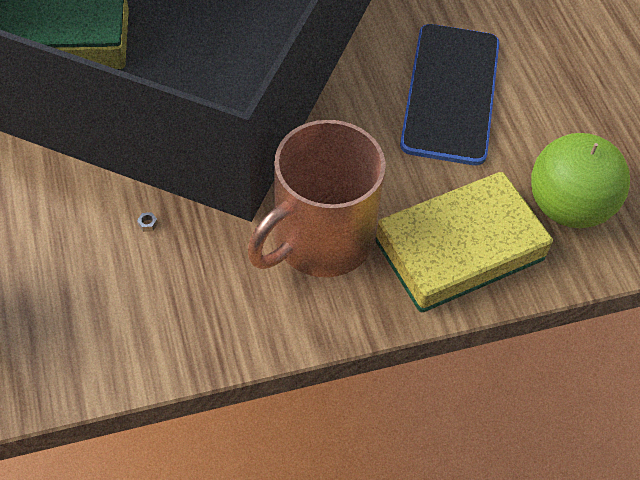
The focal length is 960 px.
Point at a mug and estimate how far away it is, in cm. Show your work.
Location: (324, 178)
Edge pixels: (305, 273), (331, 120)
Size in the image = √((331 - 305)² + (273 - 120)²) = 155 px
Actual size ≈ 11.4 cm
Depth = focal length × actual size / size in the image = 960 × 11.4 / 155 = 70.6 cm
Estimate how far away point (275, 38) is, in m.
0.83
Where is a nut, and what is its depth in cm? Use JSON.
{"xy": [147, 226], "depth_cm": 71.8}
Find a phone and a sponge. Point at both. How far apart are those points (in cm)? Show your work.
Phone: at (451, 95), depth ≈ 79.9 cm
Sponge: at (462, 241), depth ≈ 69.7 cm
Offset across the image ≈ 12.2 cm
Depth offset = 79.9 - 69.7 = 10.2 cm
Total distance = √(offset across the image² + depth offset²) = √(12.2² + 10.2²) = 15.9 cm
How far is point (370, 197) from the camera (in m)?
0.64
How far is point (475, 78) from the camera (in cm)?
81.1
